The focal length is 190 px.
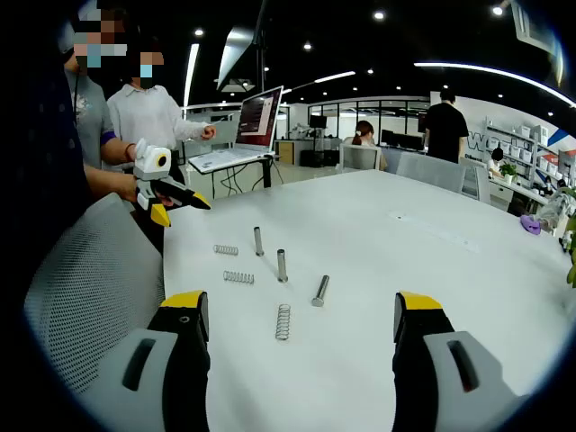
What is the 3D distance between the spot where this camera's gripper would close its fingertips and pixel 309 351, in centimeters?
11.5

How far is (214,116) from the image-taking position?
5.074 metres

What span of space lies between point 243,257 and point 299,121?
243.89 inches

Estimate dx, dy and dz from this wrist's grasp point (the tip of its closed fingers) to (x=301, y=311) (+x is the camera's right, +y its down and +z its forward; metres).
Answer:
(0.003, 0.076, 0.112)

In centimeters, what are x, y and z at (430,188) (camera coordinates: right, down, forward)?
(71.8, -12.4, 82.8)

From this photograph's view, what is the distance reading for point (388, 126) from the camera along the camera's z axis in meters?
5.128

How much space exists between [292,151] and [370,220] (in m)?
5.229

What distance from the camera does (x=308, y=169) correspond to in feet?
17.066

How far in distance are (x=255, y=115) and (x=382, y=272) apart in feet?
2.353

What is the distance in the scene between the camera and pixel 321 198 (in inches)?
26.07

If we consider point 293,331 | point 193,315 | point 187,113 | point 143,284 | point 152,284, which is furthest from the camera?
point 187,113

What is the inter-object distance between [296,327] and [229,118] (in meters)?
5.957

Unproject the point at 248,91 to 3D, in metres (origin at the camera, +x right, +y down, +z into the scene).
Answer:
(-1.436, -3.677, 4.860)

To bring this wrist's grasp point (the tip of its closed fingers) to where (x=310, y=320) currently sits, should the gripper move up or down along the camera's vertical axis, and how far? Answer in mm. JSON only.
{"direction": "down", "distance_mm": 83}

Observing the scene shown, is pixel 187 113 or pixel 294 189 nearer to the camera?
pixel 294 189

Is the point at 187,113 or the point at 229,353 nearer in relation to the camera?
the point at 229,353

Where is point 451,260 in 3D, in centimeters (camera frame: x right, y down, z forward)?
(33.8, 10.6, 30.2)

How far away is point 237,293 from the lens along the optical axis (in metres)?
0.265

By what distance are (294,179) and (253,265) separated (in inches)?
157.15

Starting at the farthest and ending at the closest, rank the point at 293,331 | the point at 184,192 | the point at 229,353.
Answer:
the point at 184,192
the point at 293,331
the point at 229,353

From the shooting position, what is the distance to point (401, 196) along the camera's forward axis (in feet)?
2.244

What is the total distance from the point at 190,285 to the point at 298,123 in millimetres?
6069

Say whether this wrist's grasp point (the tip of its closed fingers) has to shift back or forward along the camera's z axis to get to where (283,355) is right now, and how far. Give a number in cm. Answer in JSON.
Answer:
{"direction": "forward", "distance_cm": 4.7}

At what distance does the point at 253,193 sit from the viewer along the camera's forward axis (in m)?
0.720

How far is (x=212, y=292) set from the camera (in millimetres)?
263

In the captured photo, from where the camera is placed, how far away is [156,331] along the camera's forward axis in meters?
0.075

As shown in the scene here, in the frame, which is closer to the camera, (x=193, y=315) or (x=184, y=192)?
(x=193, y=315)
